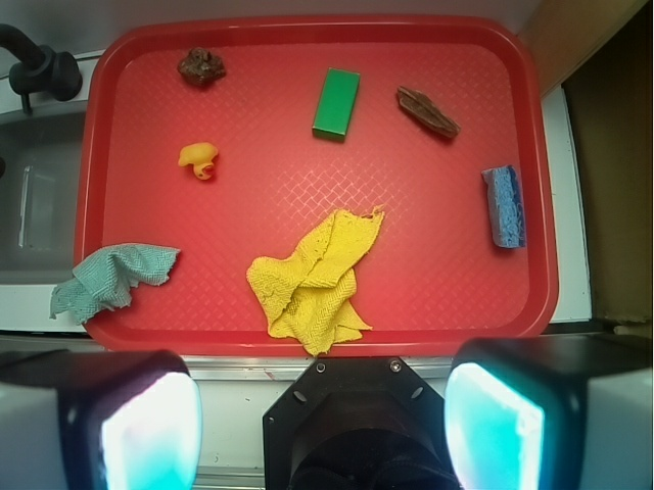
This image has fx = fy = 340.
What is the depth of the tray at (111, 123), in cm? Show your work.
True size: about 41.1 cm
Edge pixels: (79, 188), (549, 184)
Size in the image = sqrt((549 - 79)^2 + (188 - 184)^2) = 470 px
Depth = focal length * true size / size in the image = 340 * 41.1 / 470 = 29.7 cm
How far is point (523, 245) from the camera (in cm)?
27.3
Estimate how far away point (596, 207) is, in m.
0.284
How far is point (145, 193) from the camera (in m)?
0.303
